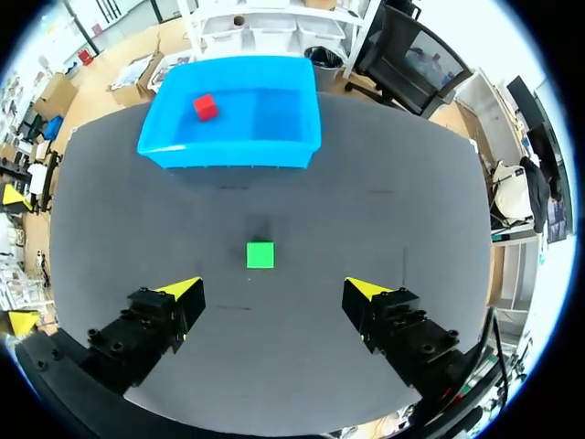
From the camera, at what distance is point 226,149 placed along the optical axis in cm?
19.7

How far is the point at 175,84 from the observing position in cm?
23.0

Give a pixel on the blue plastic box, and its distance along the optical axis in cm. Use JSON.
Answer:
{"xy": [228, 153], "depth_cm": 21.0}

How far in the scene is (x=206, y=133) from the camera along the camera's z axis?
0.26 meters

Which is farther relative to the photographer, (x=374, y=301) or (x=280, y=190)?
(x=280, y=190)

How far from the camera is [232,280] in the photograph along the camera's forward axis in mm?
232

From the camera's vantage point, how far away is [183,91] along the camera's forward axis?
25.4 cm

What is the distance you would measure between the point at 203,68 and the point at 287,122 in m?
0.17

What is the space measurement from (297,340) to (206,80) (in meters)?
0.42

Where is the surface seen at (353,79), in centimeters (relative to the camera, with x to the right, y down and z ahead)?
(56.6, -105.7, 117.6)

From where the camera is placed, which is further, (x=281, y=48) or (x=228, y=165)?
(x=281, y=48)

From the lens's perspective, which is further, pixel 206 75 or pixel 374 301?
pixel 206 75

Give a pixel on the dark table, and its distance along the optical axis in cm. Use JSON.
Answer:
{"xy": [412, 211], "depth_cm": 26.0}

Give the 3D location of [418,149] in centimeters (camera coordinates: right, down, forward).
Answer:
(25.6, -11.9, 28.1)

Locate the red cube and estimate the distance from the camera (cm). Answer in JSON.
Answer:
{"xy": [206, 108], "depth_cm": 23.9}

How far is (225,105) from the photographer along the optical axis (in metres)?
0.27

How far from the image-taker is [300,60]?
0.22m

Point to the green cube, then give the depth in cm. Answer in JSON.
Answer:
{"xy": [260, 254], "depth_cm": 21.1}

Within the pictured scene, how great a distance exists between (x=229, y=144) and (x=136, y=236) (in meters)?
0.20

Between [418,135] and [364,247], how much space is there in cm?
25.6

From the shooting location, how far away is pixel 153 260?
228 millimetres
